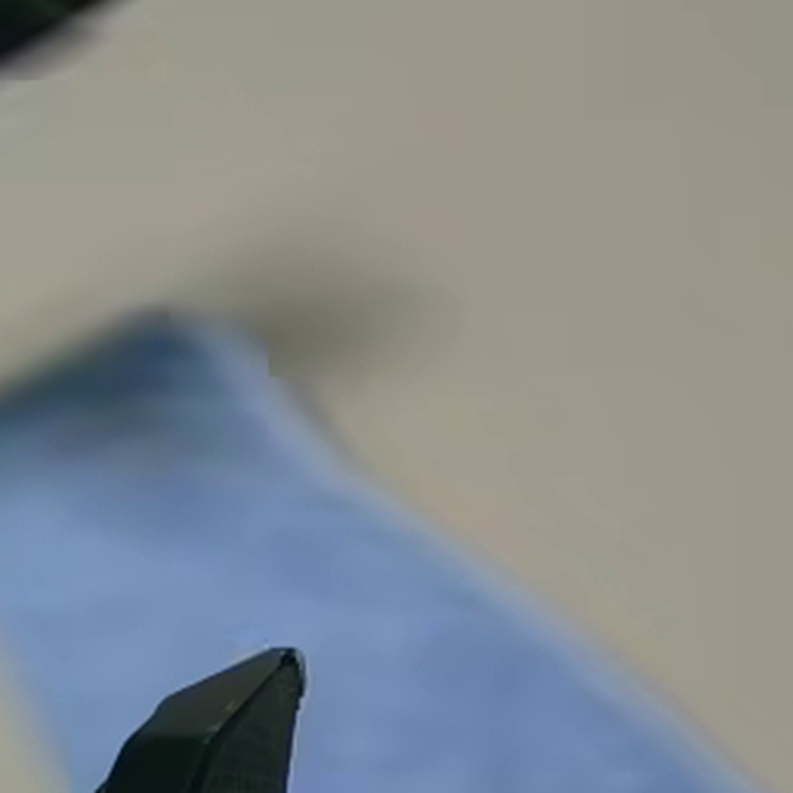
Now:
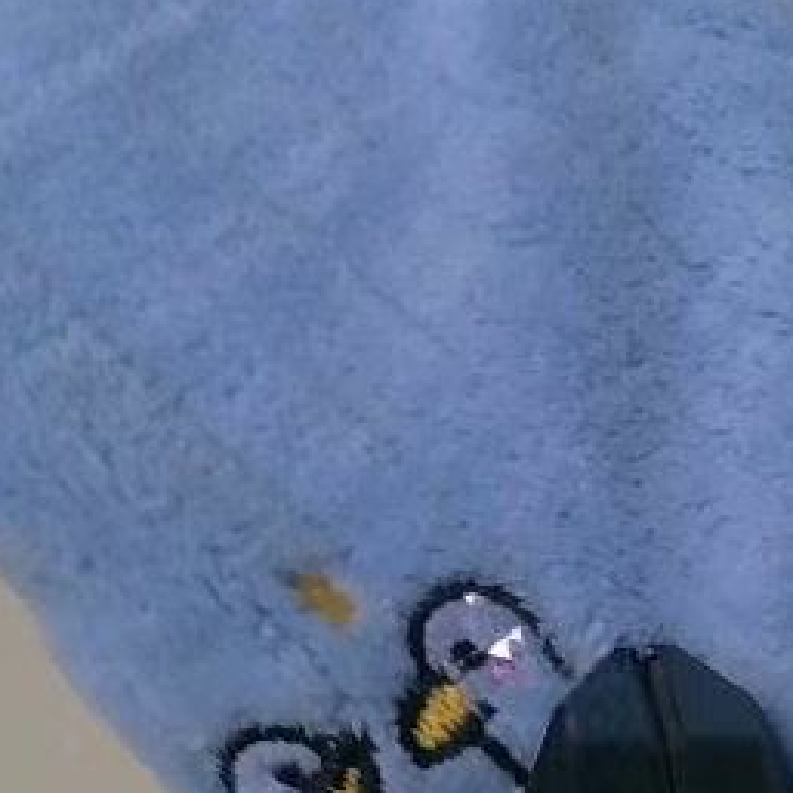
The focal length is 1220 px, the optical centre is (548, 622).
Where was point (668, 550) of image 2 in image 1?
out of view
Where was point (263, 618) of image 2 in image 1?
out of view
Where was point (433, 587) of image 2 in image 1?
out of view
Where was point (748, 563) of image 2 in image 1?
out of view
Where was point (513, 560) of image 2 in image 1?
out of view
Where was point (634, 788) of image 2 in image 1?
out of view
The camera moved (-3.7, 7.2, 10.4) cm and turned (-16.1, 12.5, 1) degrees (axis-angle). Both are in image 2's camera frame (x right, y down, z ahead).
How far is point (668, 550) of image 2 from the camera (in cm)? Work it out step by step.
In image 1: out of view, so can't triangulate
Depth by eye: about 11.9 cm
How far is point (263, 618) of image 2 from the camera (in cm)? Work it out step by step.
In image 1: out of view, so can't triangulate
Depth by eye: about 12.6 cm
